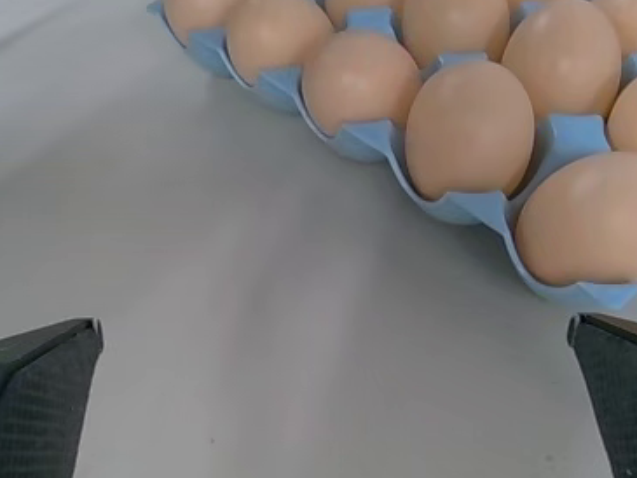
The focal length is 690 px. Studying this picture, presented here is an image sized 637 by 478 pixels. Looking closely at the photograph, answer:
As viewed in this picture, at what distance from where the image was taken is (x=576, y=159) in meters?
0.204

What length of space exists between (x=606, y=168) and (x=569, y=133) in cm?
2.8

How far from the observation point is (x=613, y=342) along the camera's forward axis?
3.67 inches

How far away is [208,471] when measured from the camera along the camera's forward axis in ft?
0.587

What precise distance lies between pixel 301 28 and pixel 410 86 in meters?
0.053

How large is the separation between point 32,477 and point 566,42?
0.664 ft

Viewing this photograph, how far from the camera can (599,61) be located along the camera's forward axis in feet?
0.720

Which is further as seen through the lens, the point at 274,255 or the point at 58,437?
the point at 274,255

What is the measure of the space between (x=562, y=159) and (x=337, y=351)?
0.087 m

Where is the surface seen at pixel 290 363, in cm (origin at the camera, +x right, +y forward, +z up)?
(-0.8, 20.1, -3.7)

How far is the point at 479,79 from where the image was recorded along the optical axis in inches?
8.26

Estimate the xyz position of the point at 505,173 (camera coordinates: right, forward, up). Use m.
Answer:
(0.055, 0.205, 0.019)

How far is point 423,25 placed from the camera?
0.250 metres

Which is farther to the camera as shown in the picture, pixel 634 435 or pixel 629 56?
pixel 629 56

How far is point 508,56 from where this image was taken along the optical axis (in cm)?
22.9

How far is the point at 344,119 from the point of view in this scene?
231 mm

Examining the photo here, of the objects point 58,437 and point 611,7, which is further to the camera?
point 611,7

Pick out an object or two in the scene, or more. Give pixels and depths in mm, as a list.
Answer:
- eggs (470, 126): 203 mm
